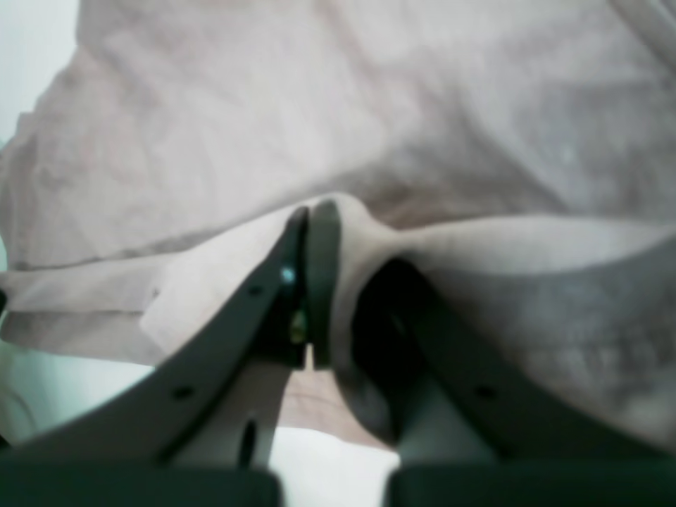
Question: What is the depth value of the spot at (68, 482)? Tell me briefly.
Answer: I'd estimate 38 mm.

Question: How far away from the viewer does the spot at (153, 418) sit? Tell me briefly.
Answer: I'd estimate 52 mm.

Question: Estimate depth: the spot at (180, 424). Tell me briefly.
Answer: The spot at (180, 424) sits about 51 mm away.

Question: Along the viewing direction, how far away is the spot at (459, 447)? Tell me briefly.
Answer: I'd say 58 mm.

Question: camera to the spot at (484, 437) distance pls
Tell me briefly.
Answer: The spot at (484, 437) sits about 51 mm away.

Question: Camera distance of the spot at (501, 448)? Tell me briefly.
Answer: I'd estimate 49 mm.

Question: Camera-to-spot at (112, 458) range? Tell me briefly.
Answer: Estimated at 46 mm.

